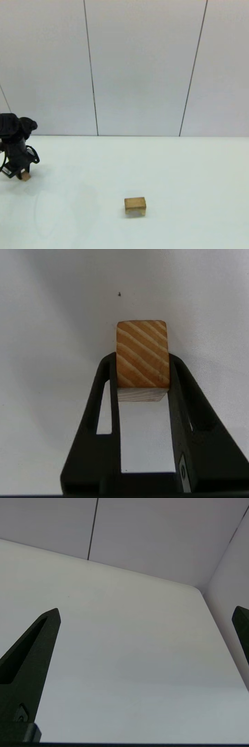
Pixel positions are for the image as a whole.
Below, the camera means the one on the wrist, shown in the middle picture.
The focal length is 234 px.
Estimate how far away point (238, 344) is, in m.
0.129
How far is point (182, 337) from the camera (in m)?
0.126
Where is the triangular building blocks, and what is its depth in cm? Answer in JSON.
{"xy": [142, 346], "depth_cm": 10.5}
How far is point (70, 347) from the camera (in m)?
0.125
